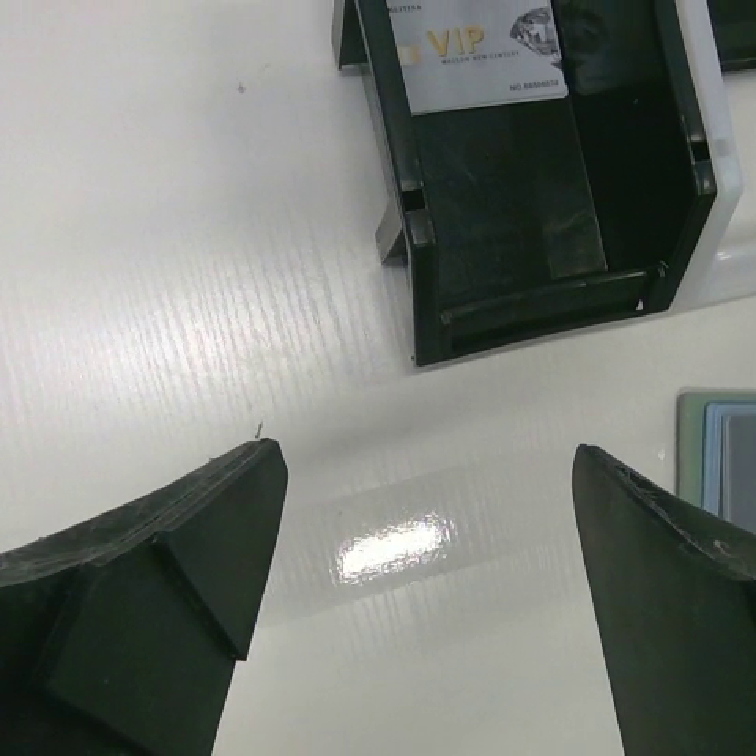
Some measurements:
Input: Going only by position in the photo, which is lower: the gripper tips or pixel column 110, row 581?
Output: pixel column 110, row 581
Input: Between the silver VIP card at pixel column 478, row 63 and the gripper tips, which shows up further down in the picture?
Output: the gripper tips
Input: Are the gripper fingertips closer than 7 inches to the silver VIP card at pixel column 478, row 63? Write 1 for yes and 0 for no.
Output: 0
